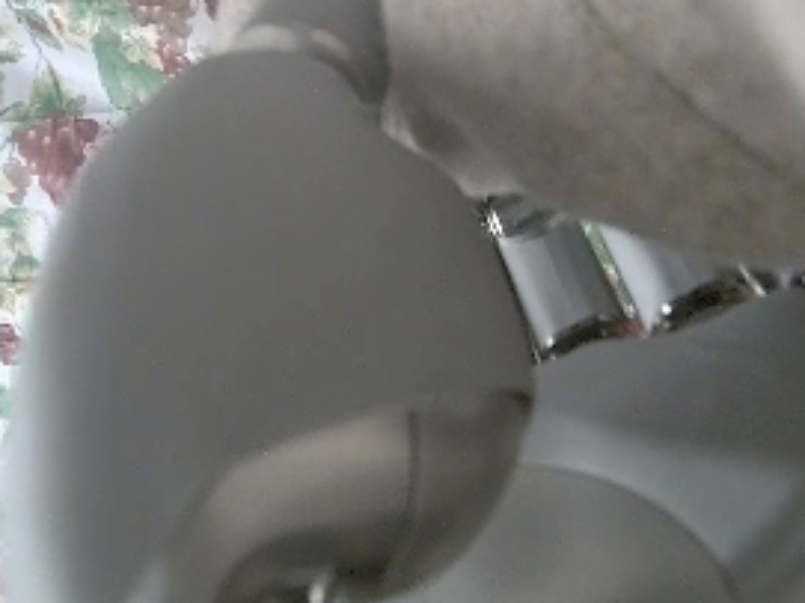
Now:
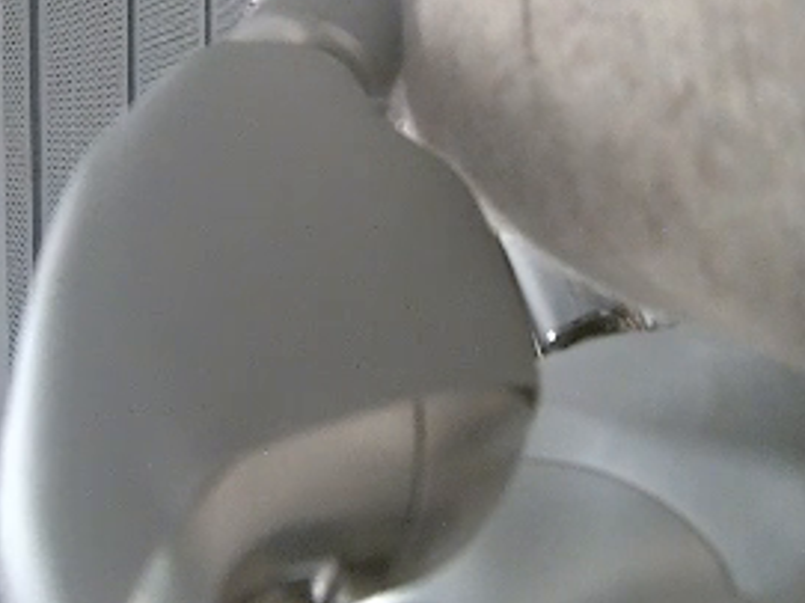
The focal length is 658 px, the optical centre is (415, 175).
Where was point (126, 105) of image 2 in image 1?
out of view
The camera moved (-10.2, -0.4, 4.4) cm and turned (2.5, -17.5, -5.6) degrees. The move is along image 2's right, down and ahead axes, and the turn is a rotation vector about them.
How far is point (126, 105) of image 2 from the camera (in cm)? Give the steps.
Match in image 1: out of view, so can't triangulate
Depth ~ 137.9 cm
